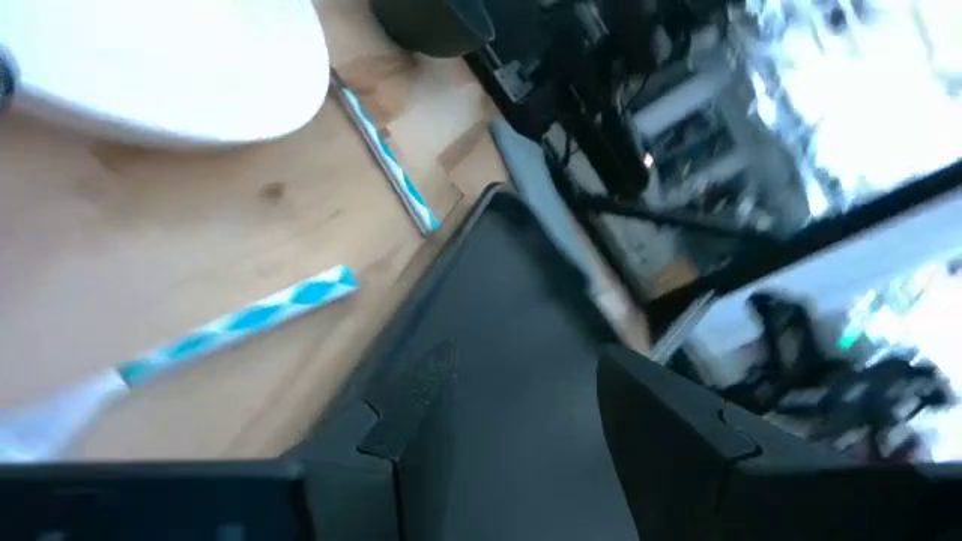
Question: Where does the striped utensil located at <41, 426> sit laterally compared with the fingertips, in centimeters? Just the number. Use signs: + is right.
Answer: -13.2

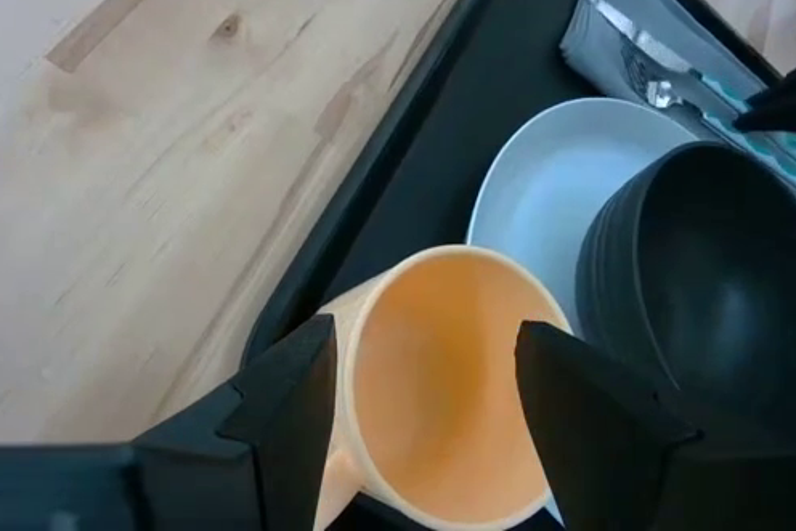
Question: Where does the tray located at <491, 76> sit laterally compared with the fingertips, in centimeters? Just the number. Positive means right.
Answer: 5.8

